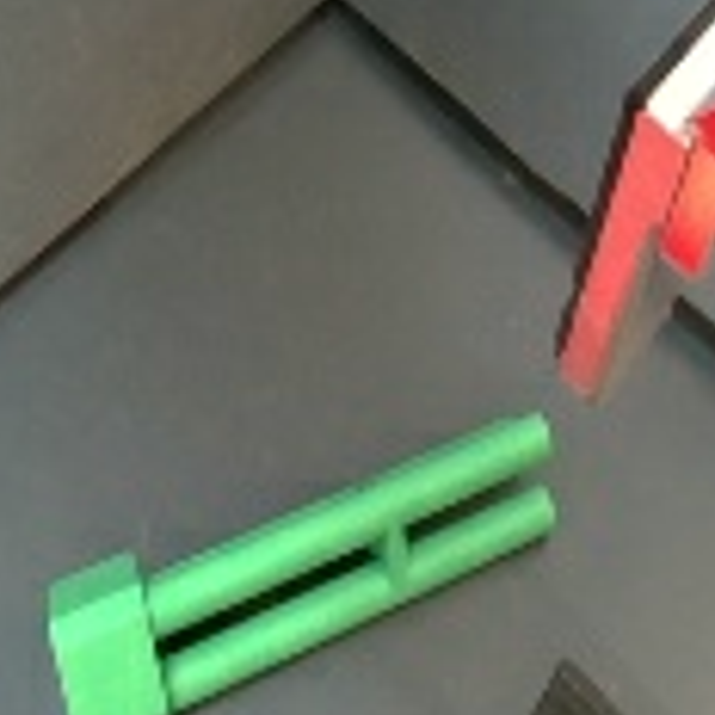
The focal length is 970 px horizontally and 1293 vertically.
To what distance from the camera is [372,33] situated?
402 millimetres

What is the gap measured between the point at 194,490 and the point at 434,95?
15.9 centimetres

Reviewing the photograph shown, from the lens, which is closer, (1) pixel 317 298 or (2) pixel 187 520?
(2) pixel 187 520

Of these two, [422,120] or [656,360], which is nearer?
[656,360]

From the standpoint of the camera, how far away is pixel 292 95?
0.386 meters

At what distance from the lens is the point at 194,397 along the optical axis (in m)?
0.327

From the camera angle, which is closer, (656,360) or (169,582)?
(169,582)

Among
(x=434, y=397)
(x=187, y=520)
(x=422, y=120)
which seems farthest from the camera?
(x=422, y=120)

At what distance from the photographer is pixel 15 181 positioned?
333 mm

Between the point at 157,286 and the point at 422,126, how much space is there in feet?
0.380

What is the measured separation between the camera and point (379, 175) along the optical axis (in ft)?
1.215

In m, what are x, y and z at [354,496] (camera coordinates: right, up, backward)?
(-0.001, -0.029, -0.279)

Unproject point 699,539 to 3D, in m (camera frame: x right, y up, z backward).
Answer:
(0.108, -0.043, -0.312)

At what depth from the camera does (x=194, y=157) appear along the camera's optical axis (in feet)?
1.216

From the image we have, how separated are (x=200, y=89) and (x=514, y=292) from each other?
0.133 meters

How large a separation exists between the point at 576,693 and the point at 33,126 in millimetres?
227

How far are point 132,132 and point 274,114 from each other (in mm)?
58

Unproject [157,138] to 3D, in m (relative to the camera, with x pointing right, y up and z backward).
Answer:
(-0.076, 0.062, -0.361)

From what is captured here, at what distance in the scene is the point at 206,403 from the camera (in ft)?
1.068

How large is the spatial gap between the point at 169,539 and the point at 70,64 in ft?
0.440

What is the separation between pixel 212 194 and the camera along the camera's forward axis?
36.3 centimetres

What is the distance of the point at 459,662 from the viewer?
0.959ft

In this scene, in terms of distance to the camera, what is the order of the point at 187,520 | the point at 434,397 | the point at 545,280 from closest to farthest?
1. the point at 187,520
2. the point at 434,397
3. the point at 545,280
